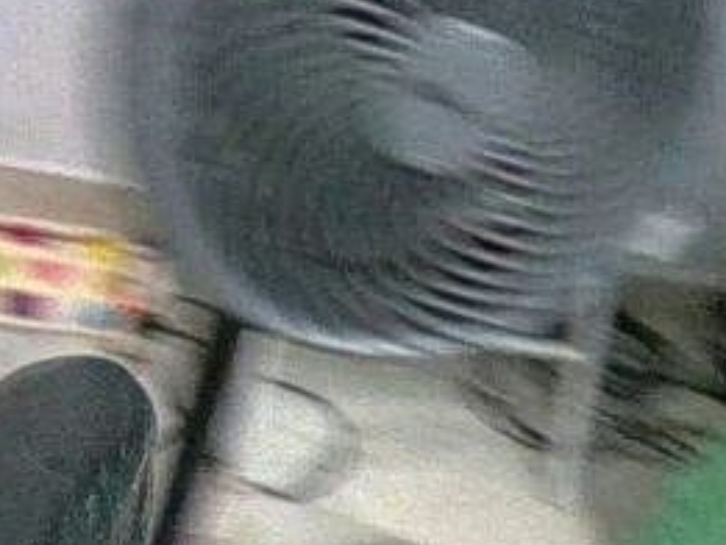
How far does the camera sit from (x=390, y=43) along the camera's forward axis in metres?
0.432

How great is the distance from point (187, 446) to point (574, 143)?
309 mm

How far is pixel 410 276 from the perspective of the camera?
1.574 ft

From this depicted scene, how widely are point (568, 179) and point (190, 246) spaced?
0.160 m

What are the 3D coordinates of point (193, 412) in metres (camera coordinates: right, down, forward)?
(-0.097, 0.081, 0.649)

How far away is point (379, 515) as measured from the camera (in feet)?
3.709

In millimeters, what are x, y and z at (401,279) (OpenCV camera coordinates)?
(17, 3, 479)

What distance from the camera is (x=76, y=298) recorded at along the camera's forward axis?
1.204m

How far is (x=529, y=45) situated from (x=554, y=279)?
0.342 feet

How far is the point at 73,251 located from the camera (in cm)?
126.2

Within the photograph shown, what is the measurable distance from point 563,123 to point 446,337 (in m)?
0.103

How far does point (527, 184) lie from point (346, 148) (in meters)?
0.079

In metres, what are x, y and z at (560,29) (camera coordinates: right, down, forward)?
(0.077, -0.095, 0.450)

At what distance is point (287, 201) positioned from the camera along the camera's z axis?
456mm

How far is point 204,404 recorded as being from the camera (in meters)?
0.644

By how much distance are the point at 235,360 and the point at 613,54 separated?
10.79 inches

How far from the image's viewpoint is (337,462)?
1167 millimetres

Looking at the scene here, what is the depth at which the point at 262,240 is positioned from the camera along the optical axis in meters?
0.458
